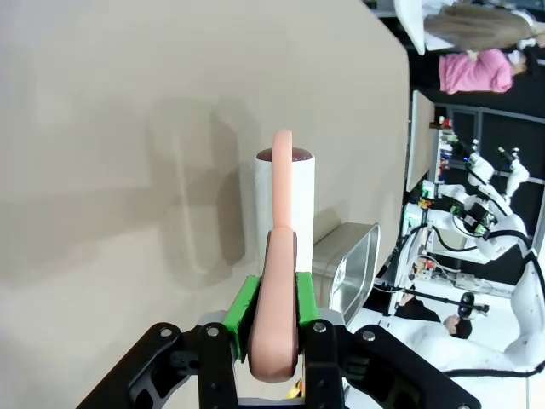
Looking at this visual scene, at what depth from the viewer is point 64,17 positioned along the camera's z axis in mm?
109

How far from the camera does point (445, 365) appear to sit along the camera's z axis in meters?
0.652

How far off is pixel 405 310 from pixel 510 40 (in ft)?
6.542

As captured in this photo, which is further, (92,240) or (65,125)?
(92,240)

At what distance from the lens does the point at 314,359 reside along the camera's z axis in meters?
0.089

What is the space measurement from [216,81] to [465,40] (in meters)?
1.676

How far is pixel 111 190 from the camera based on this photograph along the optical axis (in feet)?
0.519

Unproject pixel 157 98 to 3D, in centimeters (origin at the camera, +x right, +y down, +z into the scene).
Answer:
(-7.0, -6.7, 17.2)

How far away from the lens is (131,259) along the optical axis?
176 mm

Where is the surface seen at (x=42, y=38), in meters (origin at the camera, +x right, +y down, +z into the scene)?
(-0.112, -0.083, 0.103)

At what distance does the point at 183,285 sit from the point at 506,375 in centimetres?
86.1

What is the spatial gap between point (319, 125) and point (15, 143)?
309mm

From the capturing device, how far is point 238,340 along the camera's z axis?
109 mm

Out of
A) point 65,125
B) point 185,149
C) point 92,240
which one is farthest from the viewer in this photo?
point 185,149

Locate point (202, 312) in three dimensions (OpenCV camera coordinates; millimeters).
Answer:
(-56, 84, 238)

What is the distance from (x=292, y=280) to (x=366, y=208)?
1.518 ft

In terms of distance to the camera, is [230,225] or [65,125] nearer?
[65,125]

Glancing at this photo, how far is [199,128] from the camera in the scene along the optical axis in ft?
0.675

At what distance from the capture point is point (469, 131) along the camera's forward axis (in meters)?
3.867

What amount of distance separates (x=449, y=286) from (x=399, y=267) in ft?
9.948

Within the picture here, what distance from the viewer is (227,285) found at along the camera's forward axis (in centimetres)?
26.0

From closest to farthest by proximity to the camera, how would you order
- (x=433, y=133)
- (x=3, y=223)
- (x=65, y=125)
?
1. (x=3, y=223)
2. (x=65, y=125)
3. (x=433, y=133)

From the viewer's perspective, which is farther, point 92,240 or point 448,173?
point 448,173
